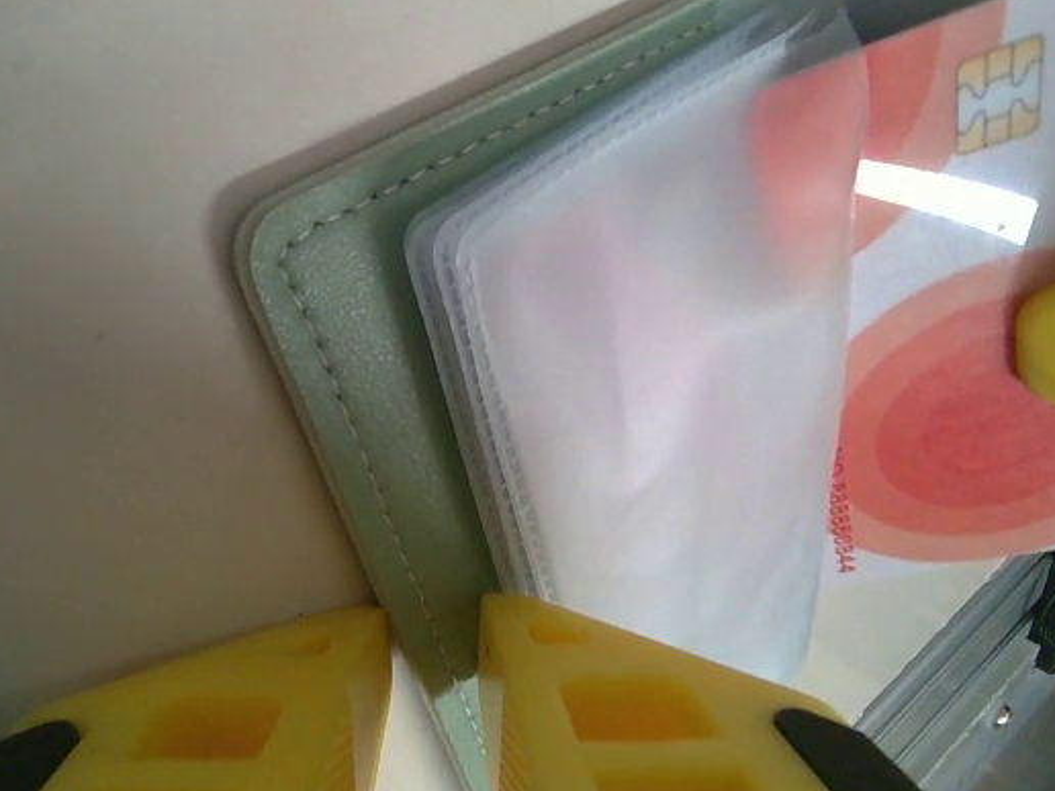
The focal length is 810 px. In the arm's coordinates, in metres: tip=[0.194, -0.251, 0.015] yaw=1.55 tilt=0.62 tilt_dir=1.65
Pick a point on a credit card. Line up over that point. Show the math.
Credit card: pixel (951, 420)
Spot straight below the gripper: (423, 633)
Gap right in the image ≈ 0.079 m
Gap up in the image ≈ 0.012 m
Image right, in the arm's axes = (cos(yaw), sin(yaw)) = (cos(1.55), sin(1.55)) = (0.021, 1.000)
Image up, in the arm's axes = (-sin(yaw), cos(yaw)) = (-1.000, 0.021)
Move = gap right × image right + gap up × image up = 0.079 × (0.021, 1.000) + 0.012 × (-1.000, 0.021) = (-0.010, 0.079) m
Target = tip + move = (0.194, -0.251) + (-0.010, 0.079) = (0.184, -0.172) m
Length of the move = √((-0.010)² + 0.079²) = 0.080 m
Lined up already (within 0.02 m)? 0.080 ≥ 0.02, so no
